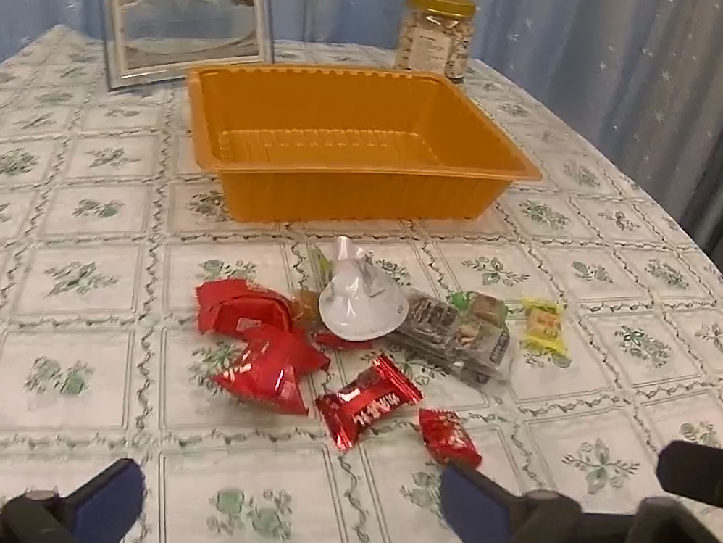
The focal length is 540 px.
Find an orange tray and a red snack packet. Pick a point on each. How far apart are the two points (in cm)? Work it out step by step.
Orange tray: pixel (298, 143), depth ≈ 49.9 cm
Red snack packet: pixel (378, 388), depth ≈ 27.8 cm
Difference in the image plane ≈ 21.7 cm
Depth difference = 49.9 - 27.8 = 22.1 cm
Total distance = sqrt(difference in the image plane^2 + depth difference^2) = sqrt(21.7^2 + 22.1^2) = 31.0 cm
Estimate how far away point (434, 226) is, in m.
0.425
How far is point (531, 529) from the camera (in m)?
0.081
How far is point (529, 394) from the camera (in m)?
0.304
